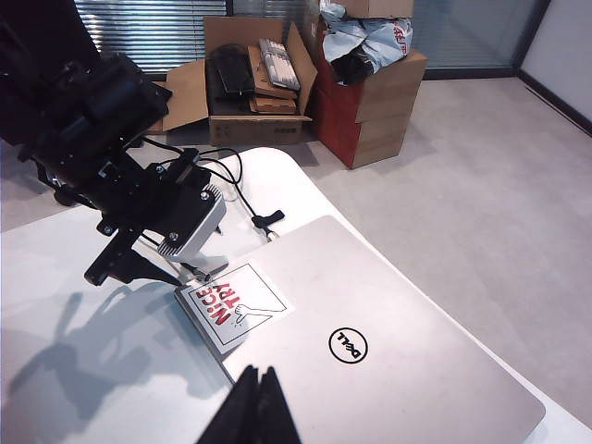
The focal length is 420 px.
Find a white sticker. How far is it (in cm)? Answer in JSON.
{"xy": [241, 301], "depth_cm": 45.6}
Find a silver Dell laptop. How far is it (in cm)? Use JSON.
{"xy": [375, 367], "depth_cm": 41.5}
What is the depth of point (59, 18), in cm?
125.5
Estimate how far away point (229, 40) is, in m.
2.159
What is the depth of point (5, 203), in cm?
156.2
